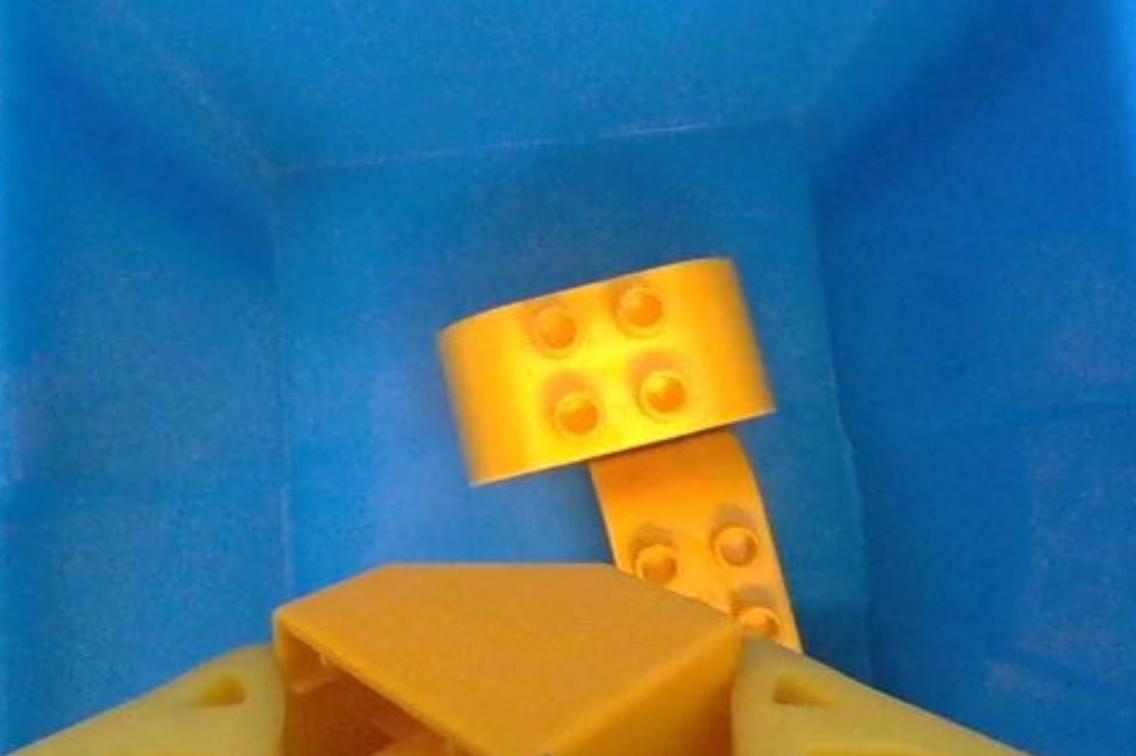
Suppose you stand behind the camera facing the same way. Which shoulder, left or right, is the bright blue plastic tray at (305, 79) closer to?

Left.

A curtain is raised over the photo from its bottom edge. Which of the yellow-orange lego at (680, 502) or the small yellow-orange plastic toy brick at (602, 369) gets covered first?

The yellow-orange lego.

